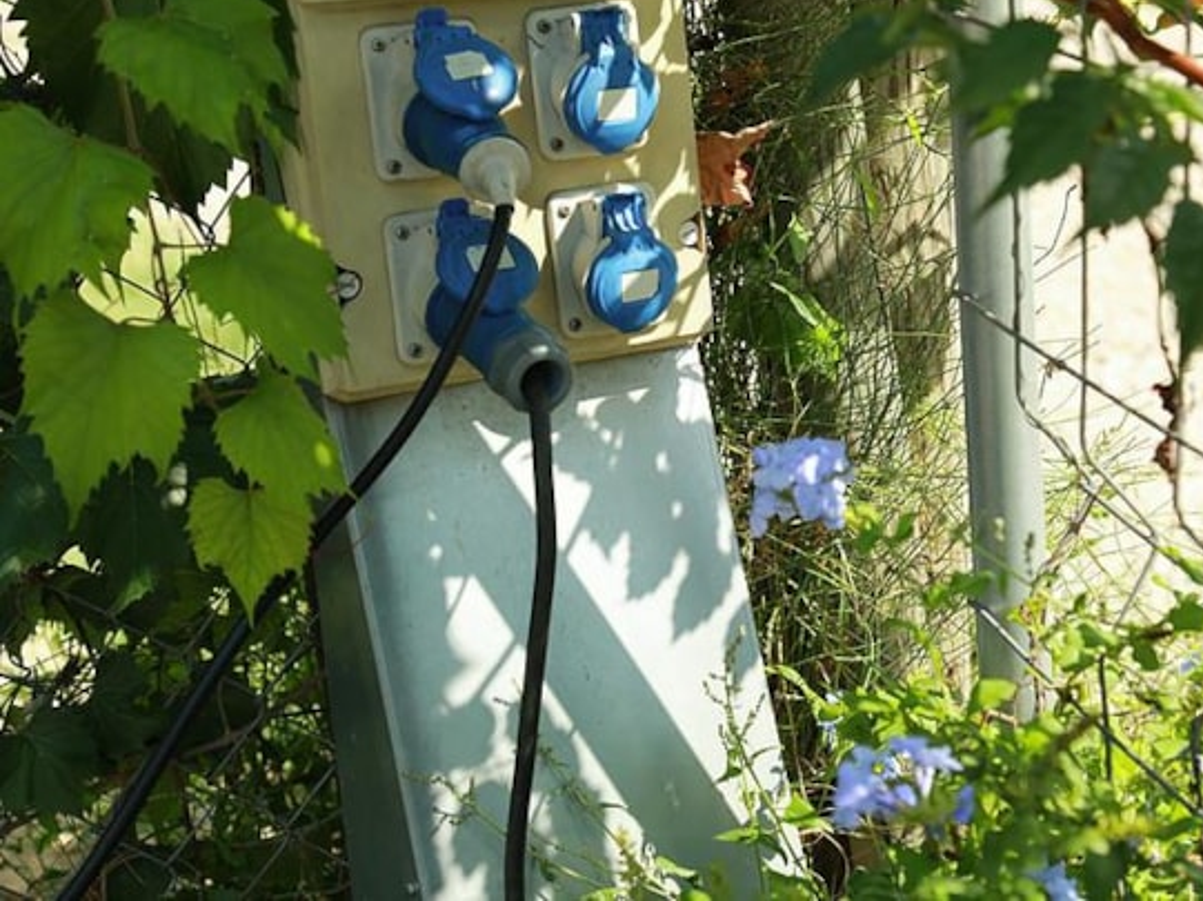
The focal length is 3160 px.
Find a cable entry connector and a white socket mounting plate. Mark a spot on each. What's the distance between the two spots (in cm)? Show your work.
Cable entry connector: at (499, 310), depth: about 169.8 cm
White socket mounting plate: at (559, 70), depth: about 171.8 cm
Gap across the image: about 13.5 cm
Depth gap = 171.8 - 169.8 = 2.0 cm
Distance = sqrt(gap across the image^2 + depth gap^2) = sqrt(13.5^2 + 2.0^2) = 13.6 cm
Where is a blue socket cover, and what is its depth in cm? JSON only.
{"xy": [454, 92], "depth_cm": 165.3}
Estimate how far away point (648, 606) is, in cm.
180.9
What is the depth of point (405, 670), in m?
1.733
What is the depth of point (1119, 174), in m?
1.272
